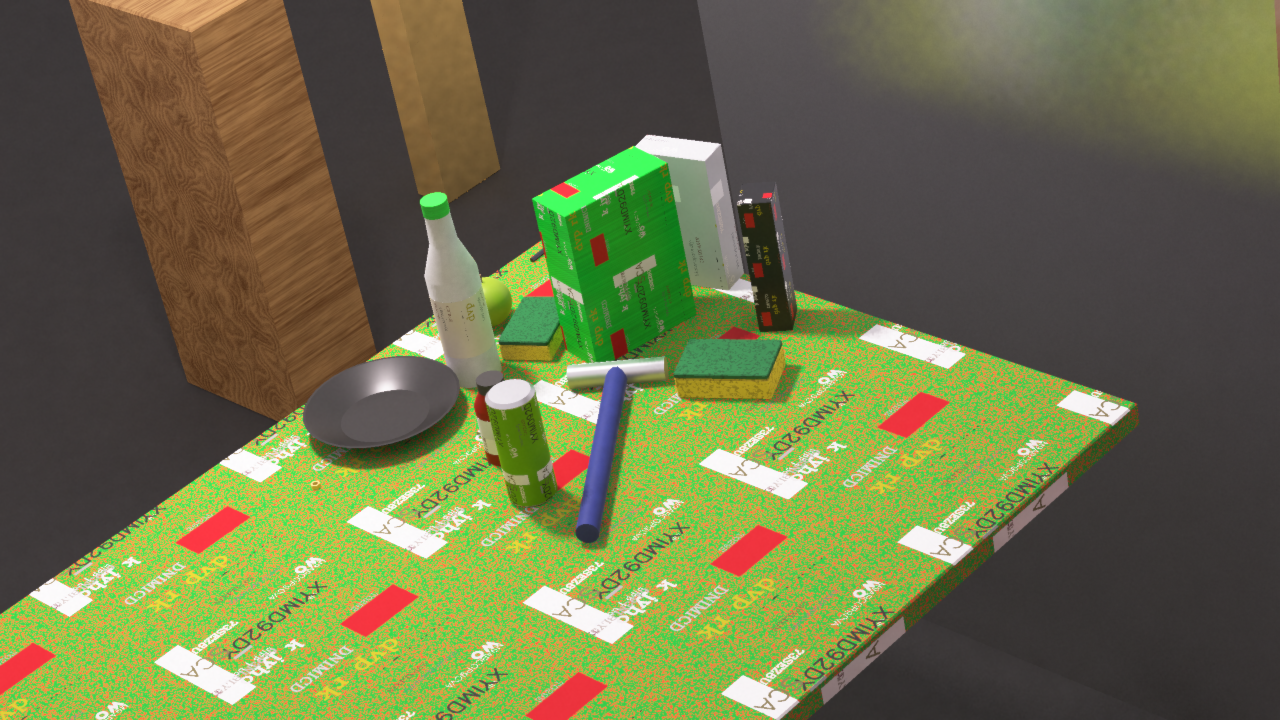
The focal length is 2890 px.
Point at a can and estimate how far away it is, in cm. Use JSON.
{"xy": [521, 443], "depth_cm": 300.6}
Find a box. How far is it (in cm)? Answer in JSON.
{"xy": [615, 256], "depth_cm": 321.1}
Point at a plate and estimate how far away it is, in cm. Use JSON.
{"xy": [381, 402], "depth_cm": 327.0}
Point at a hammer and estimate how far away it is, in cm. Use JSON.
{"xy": [607, 427], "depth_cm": 311.2}
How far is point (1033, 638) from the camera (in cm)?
382.3
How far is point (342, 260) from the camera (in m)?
4.575
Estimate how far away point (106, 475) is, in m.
4.627
